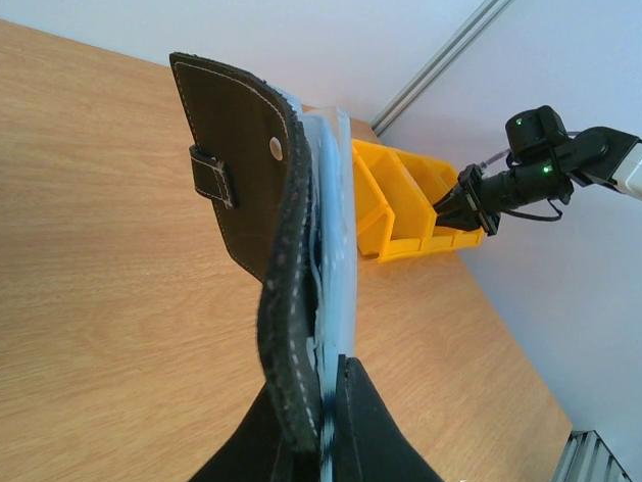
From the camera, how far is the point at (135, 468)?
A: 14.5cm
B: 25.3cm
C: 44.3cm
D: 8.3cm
B
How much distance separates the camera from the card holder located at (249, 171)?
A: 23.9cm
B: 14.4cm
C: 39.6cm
B
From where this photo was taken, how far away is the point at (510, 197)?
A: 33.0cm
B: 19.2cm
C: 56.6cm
C
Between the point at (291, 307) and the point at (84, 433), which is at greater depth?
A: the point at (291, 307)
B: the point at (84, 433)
B
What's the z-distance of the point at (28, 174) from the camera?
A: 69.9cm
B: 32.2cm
B
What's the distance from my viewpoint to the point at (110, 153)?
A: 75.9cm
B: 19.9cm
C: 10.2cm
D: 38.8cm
D
